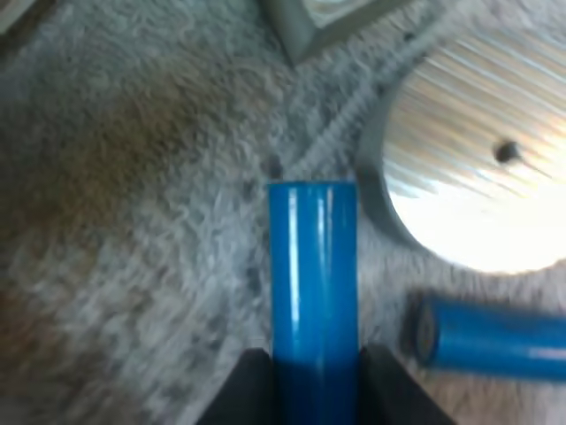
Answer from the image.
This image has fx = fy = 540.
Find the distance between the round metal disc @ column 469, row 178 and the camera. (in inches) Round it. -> Its depth is about 4 in.
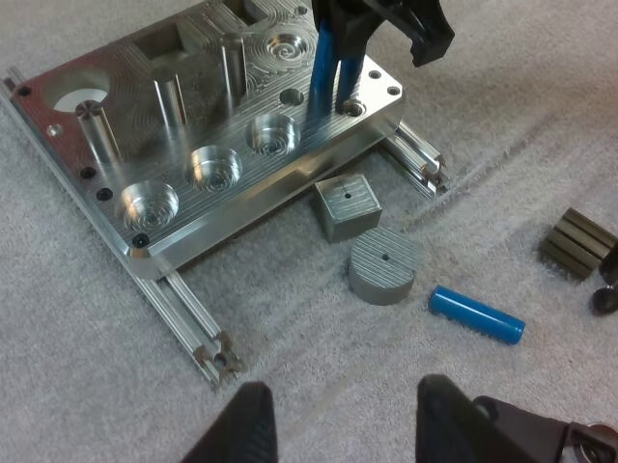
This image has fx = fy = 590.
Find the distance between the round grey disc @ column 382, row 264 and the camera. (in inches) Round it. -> Its depth is about 16 in.
